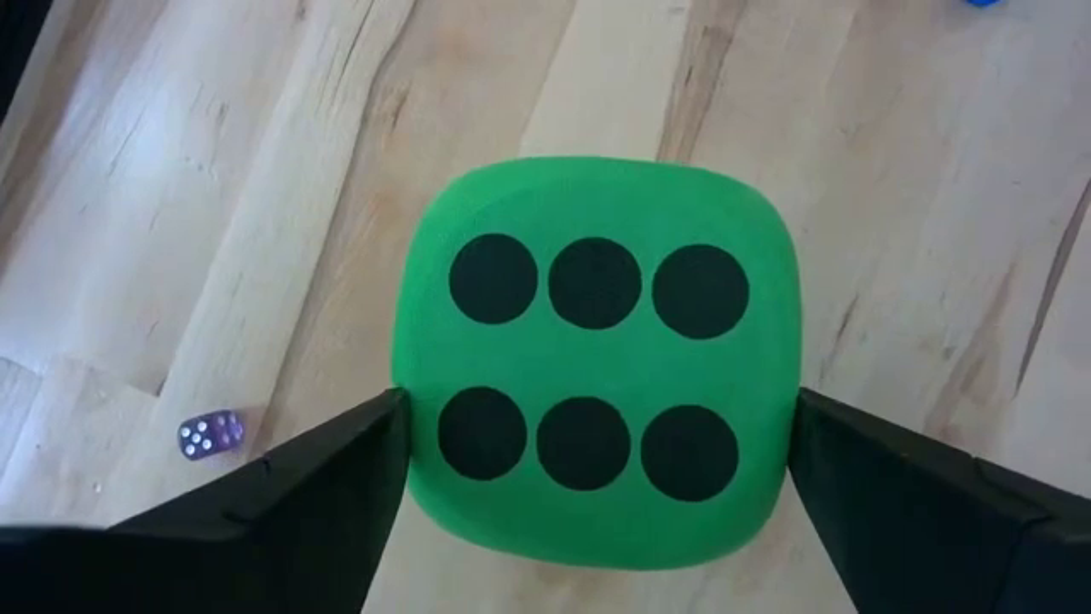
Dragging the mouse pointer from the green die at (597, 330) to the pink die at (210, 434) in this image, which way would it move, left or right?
left

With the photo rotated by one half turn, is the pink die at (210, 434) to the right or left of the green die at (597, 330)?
right

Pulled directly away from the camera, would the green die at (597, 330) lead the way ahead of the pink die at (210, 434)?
no

